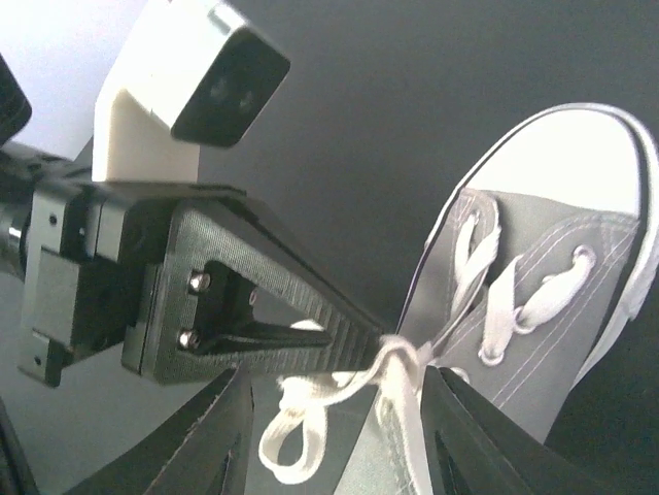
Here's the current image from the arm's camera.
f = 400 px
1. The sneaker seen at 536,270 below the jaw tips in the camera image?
No.
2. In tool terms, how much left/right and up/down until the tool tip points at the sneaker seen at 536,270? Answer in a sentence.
It needs 7 cm right and 0 cm up.
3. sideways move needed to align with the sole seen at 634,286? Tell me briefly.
About 11 cm right.
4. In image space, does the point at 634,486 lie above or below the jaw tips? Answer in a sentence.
In the photo, the point at 634,486 is below the jaw tips.
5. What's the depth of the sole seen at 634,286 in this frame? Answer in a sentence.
The sole seen at 634,286 sits about 15 cm away.
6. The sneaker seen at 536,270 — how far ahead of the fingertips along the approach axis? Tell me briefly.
The sneaker seen at 536,270: 6 cm.
